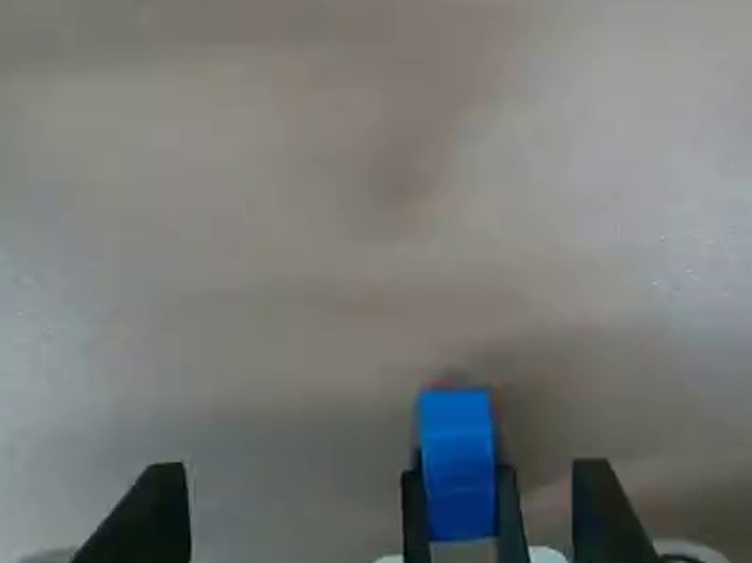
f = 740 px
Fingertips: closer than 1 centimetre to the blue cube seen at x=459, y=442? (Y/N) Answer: N
